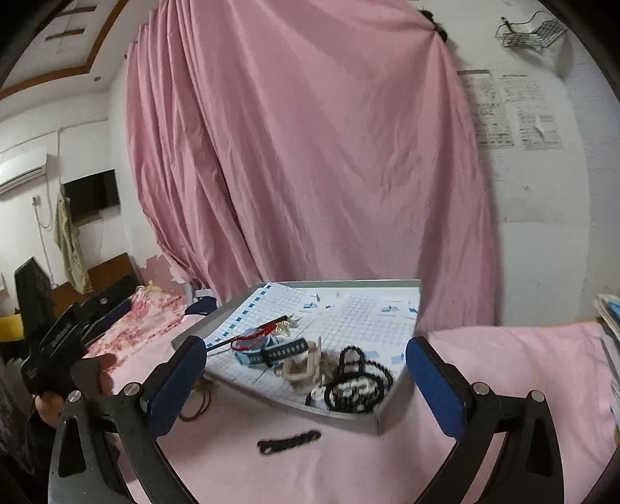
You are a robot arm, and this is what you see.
- How far away does the point at (208, 231) sit from the point where this was shot?
A) 45.6 centimeters
B) 88.7 centimeters
- B
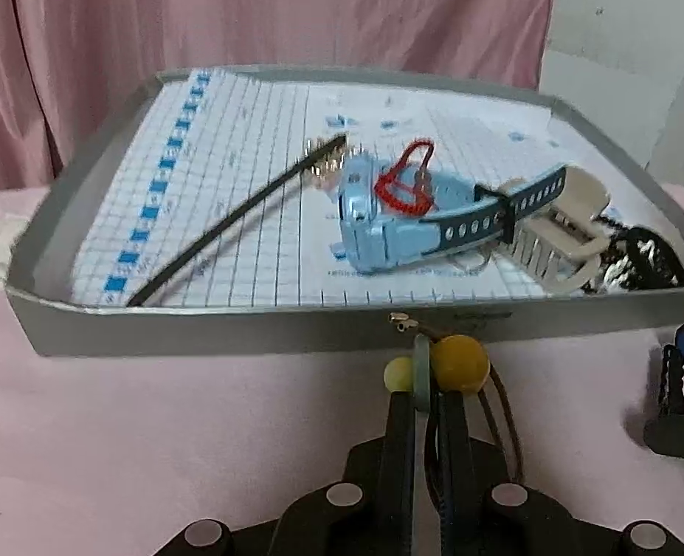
- How far away does the point at (98, 412) sit from the point where this was shot?
A) 4.2 centimeters
B) 7.8 centimeters
C) 14.4 centimeters
- C
